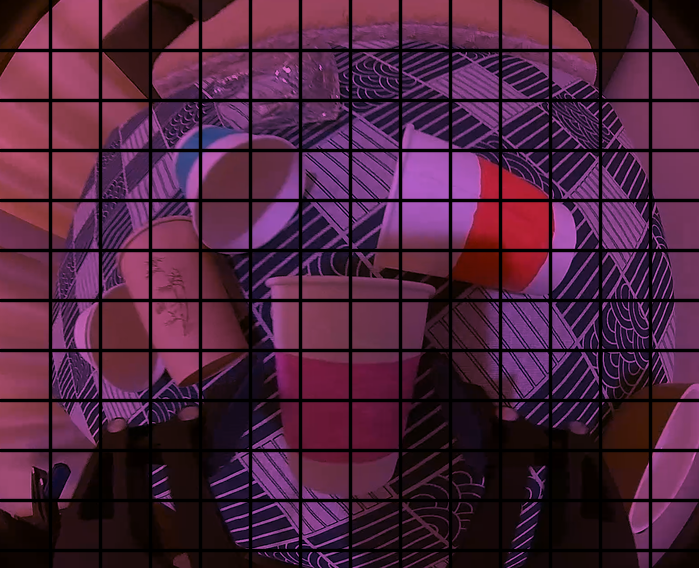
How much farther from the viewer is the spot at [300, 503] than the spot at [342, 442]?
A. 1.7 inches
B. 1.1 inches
A. 1.7 inches
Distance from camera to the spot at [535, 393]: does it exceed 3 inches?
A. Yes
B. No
A. Yes
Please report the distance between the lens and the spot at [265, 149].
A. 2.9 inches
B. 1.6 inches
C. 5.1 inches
C. 5.1 inches
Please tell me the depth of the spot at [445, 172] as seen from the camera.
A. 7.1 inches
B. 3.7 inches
B. 3.7 inches
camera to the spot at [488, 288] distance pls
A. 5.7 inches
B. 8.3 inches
A. 5.7 inches
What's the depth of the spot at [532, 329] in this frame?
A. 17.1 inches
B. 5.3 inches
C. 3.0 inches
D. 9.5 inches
B. 5.3 inches
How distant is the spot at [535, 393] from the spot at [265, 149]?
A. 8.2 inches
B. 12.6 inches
A. 8.2 inches
